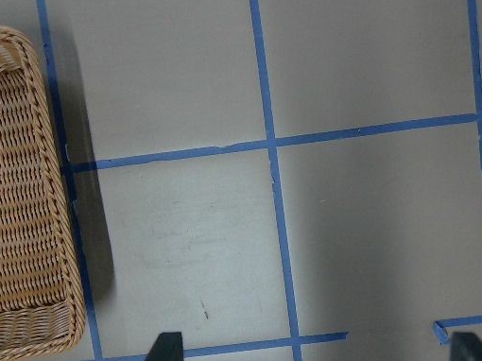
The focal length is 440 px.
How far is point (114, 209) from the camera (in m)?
0.514
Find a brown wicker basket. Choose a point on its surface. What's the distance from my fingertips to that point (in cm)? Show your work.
Where the fingertips would meet: at (313, 343), depth ≈ 16.0 cm
Brown wicker basket: at (29, 314), depth ≈ 50.7 cm
Ahead = object depth - fingertip depth = 50.7 - 16.0 = 34.7 cm
Right of the fingertips ≈ -30.2 cm
Down from the fingertips ≈ 9.1 cm
Straight-line distance = sqrt(ahead^2 + right^2 + down^2) = sqrt(34.7^2 + (-30.2)^2 + 9.1^2) = 46.9 cm
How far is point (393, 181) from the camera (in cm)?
50.6
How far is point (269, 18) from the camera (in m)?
0.491
